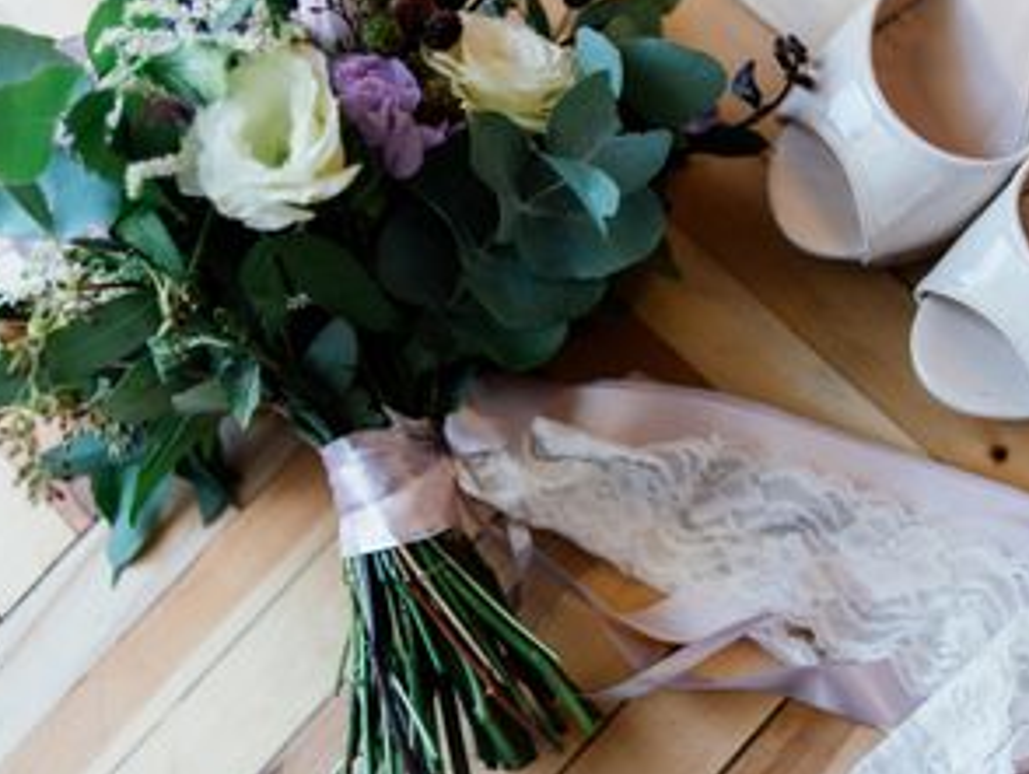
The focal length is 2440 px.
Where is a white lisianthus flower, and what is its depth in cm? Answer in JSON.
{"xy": [267, 141], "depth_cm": 88.6}
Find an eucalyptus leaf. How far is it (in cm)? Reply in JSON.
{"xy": [589, 239], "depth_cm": 101.5}
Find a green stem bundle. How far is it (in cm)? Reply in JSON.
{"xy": [442, 674], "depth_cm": 106.9}
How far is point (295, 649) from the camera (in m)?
1.158
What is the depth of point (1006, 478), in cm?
115.0
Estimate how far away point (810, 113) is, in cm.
113.4
